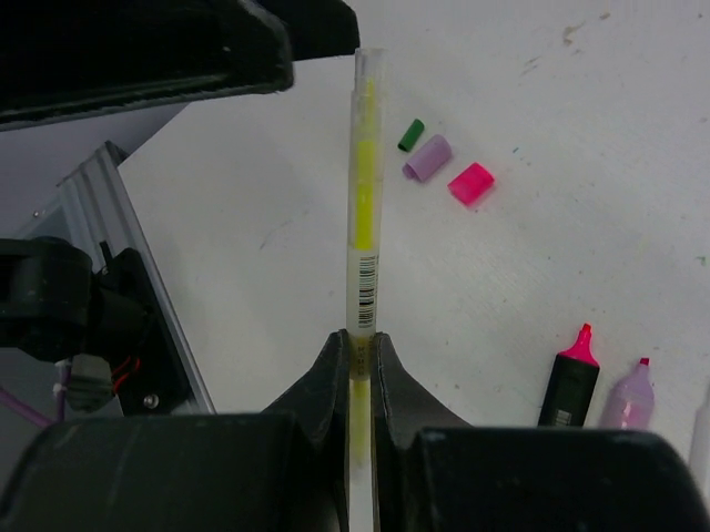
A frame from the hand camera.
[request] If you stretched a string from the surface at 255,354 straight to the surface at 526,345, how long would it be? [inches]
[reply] 9.1 in
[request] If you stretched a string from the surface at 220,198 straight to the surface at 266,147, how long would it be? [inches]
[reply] 3.0 in
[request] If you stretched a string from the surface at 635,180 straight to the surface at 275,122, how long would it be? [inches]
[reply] 14.1 in
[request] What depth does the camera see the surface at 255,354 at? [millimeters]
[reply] 394 mm
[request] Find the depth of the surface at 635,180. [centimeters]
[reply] 32.6 cm
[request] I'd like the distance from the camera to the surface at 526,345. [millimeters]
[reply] 314 mm
